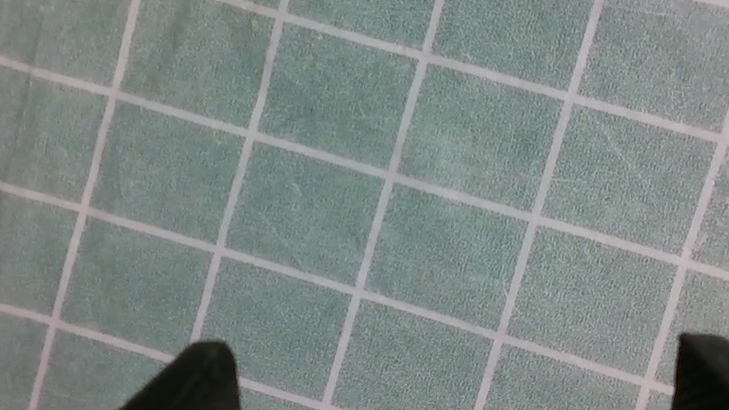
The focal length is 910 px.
[request] What distance separates the spot at pixel (554, 165) from the camera?
1: 29 centimeters
2: 15 centimeters
[reply] 1
[request] How far from the camera would you say the spot at pixel (521, 115) is?
1: 45 centimeters
2: 29 centimeters
[reply] 2
[request] How far away from the viewer does the spot at pixel (568, 336) sit?
1: 14 centimeters
2: 29 centimeters
3: 21 centimeters
[reply] 2
[request] Quick check: how far is the spot at pixel (694, 161) from the spot at pixel (378, 43)?
1: 11 centimeters
2: 22 centimeters
[reply] 1
[request] Estimate the distance between the camera and the spot at pixel (378, 43).
1: 29 centimeters
2: 15 centimeters
3: 41 centimeters
4: 21 centimeters
[reply] 1
[request] Compute the depth of the spot at pixel (543, 137) in camera coordinates.
1: 29 centimeters
2: 19 centimeters
[reply] 1
[request] Please compute the straight-line distance between the spot at pixel (568, 336) and the spot at pixel (543, 137).
1: 30 centimeters
2: 18 centimeters
3: 6 centimeters
4: 11 centimeters
[reply] 3
[request] distance from camera to the spot at pixel (414, 142)?
1: 18 centimeters
2: 30 centimeters
[reply] 2
